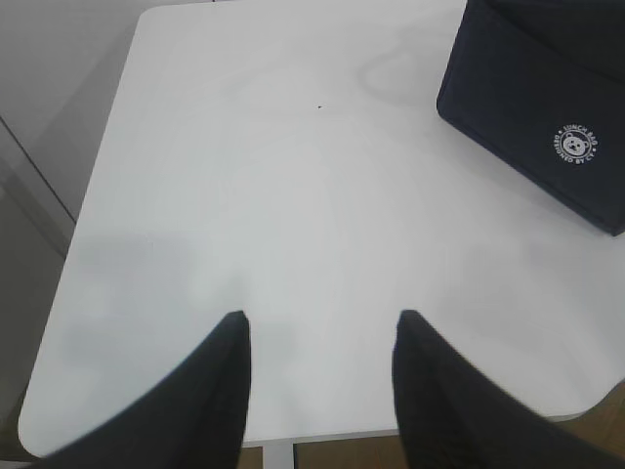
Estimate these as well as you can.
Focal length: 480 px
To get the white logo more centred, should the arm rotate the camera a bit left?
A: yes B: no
B
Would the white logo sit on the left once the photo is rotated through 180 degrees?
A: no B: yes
B
